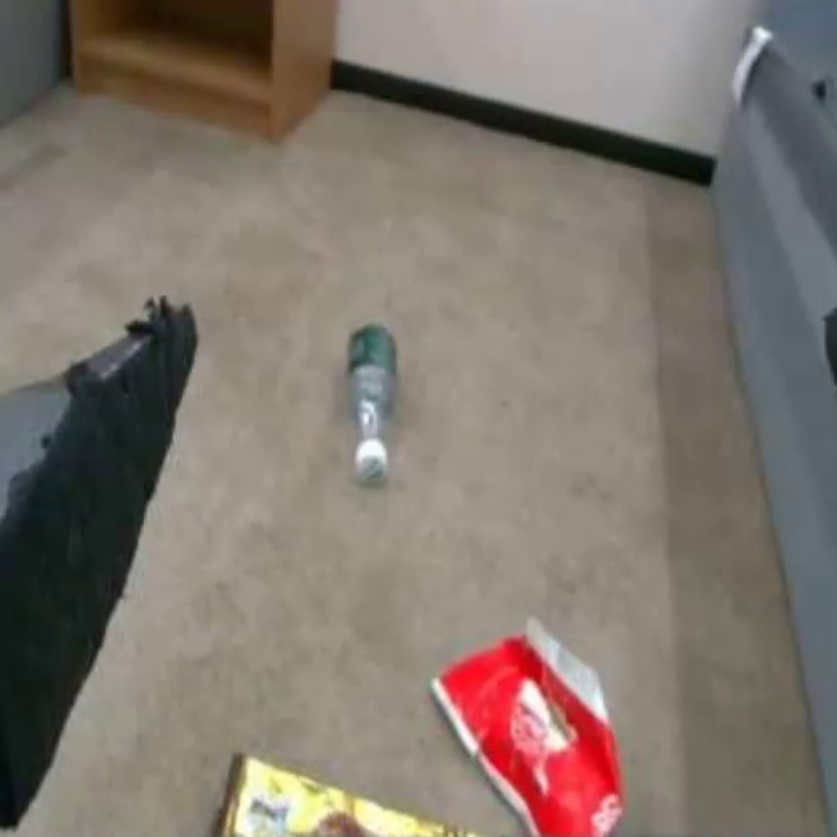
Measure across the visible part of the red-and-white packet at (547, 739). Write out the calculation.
Real span ≈ 10.1 cm
Opposite edges: (487, 777), (606, 703)
Span in the image = √((606 − 487)² + (777 − 703)²) = 140 px
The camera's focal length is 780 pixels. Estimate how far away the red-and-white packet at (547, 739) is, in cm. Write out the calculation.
Depth = focal length × real span / span in the image = 780 × 10.1 / 140 = 56.3 cm
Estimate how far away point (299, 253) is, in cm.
113.1
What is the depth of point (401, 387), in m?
0.938
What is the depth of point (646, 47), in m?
1.552
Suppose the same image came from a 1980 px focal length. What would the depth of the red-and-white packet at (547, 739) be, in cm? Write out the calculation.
Depth = focal length × real span / span in the image = 1980 × 10.1 / 140 = 142.8 cm
